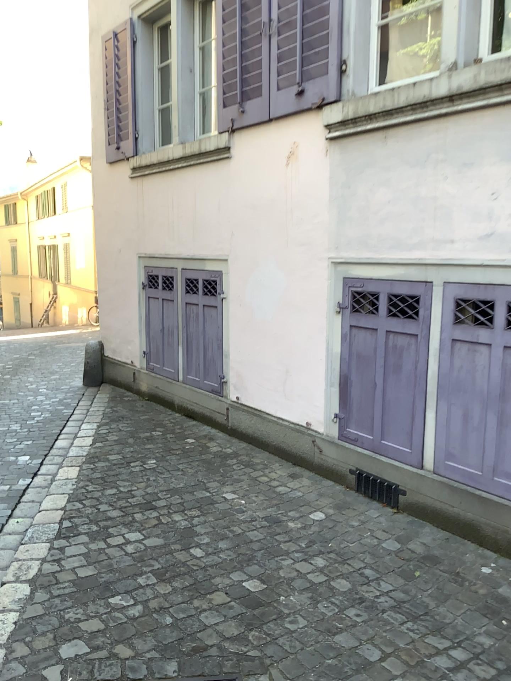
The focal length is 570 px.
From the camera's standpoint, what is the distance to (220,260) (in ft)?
16.2

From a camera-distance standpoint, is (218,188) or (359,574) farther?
(218,188)

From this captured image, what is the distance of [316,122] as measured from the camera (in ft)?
12.8

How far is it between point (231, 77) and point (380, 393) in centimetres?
281

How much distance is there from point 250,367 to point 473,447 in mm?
2056

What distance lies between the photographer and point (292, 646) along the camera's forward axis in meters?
2.21

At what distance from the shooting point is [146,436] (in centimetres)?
481

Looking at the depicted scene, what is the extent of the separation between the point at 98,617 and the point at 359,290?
8.08 feet

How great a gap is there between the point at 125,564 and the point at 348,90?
10.4ft

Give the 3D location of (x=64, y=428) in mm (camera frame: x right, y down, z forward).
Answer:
(-1693, 789, 4965)

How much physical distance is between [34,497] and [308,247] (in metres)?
2.46

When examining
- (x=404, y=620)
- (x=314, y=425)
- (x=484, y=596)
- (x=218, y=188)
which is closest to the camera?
(x=404, y=620)

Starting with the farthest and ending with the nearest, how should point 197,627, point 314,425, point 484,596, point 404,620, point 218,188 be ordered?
1. point 218,188
2. point 314,425
3. point 484,596
4. point 404,620
5. point 197,627

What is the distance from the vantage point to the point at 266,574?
2.74 m

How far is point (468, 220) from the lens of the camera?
10.1 feet

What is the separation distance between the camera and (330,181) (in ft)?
12.5

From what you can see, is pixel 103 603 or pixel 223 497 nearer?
pixel 103 603

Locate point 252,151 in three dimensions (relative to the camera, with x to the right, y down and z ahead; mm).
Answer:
(-30, -1483, 4484)

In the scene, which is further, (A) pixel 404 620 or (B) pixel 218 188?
(B) pixel 218 188

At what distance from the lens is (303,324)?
418cm

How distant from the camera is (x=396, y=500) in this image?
360 centimetres

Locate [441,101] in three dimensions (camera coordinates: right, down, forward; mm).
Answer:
(1019, -1307, 3111)

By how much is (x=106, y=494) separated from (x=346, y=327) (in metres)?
1.91
